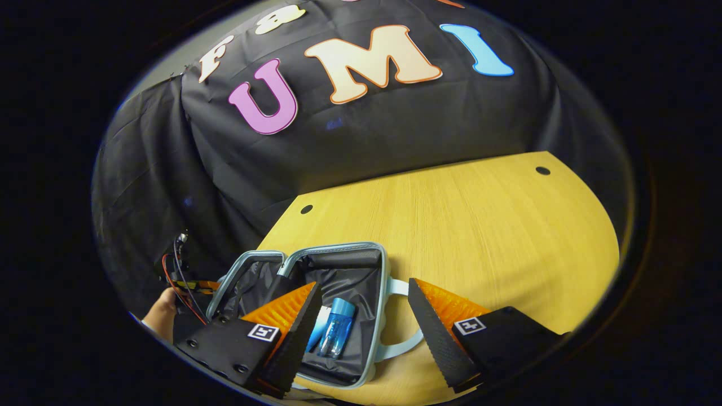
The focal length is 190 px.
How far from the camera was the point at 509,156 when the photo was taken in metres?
0.493

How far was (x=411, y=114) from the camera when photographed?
0.490 m

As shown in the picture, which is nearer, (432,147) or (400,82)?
(400,82)

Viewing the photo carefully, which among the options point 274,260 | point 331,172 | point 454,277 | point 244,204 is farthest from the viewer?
point 244,204

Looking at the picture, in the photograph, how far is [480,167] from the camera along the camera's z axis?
1.676ft

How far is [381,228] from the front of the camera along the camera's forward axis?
0.464 metres

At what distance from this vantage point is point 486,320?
0.061m

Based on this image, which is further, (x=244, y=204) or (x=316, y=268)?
(x=244, y=204)

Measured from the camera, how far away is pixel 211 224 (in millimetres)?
665

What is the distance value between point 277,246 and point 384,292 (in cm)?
43.4

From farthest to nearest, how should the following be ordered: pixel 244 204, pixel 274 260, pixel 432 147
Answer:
pixel 244 204 → pixel 432 147 → pixel 274 260

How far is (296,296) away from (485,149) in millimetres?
714

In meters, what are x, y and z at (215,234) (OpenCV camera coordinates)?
(-0.740, 0.152, 0.688)

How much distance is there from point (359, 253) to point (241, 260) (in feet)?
1.244

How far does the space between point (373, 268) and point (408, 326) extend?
0.488 feet

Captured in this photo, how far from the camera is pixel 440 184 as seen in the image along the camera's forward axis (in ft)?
1.704

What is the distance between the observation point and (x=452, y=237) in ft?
1.173

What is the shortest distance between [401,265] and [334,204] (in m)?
0.365

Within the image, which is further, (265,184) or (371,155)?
(265,184)

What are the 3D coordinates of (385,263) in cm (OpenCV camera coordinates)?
(4.1, 10.6, 28.7)

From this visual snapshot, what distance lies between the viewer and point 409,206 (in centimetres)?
49.3

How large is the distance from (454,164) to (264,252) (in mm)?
691

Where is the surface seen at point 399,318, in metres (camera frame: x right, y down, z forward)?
(0.066, 0.218, 0.256)
